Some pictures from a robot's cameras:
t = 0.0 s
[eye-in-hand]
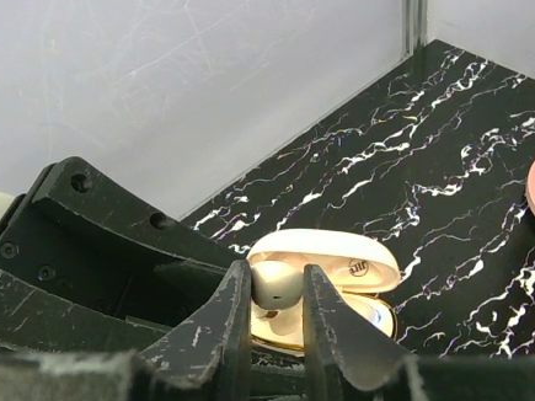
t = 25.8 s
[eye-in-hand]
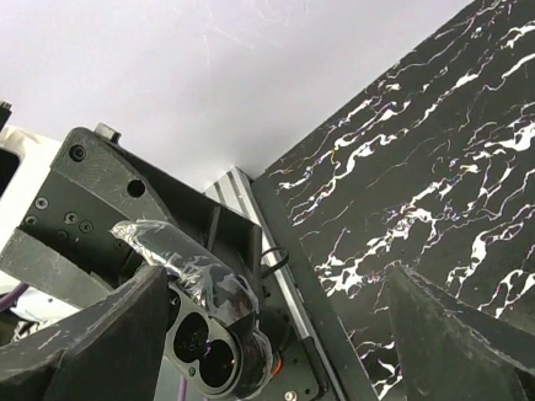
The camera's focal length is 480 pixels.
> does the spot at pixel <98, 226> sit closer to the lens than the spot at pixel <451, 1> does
yes
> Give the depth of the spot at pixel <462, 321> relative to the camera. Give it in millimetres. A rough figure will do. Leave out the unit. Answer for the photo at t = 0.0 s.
529
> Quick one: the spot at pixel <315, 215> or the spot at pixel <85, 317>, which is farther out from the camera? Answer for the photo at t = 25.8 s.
spot at pixel <315, 215>
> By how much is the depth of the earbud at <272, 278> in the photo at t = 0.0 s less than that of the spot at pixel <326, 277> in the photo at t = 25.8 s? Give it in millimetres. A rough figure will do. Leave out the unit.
458
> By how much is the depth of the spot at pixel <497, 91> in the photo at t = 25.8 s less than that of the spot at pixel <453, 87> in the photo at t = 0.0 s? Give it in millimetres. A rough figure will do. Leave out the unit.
194
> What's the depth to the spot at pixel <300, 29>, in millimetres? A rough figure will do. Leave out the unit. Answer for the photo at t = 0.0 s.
723
